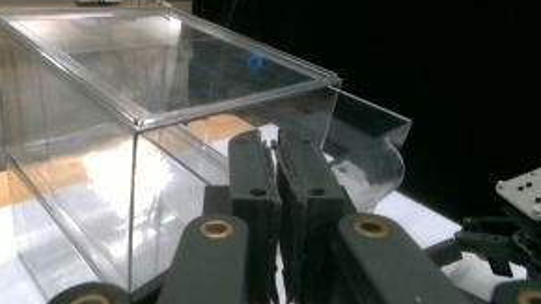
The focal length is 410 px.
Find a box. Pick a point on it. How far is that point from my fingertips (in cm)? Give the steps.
Where the fingertips would meet: at (262, 168), depth ≈ 11.4 cm
Box: at (118, 148), depth ≈ 17.6 cm
Ahead = object depth − fingertip depth = 17.6 − 11.4 = 6.2 cm
Right of the fingertips ≈ -5.7 cm
Down from the fingertips ≈ -0.5 cm
Distance = √(ahead² + right² + down²) = √(6.2² + (-5.7)² + (-0.5)²) = 8.4 cm
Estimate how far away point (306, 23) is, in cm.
110.7
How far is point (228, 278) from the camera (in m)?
0.059
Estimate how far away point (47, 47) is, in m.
0.221
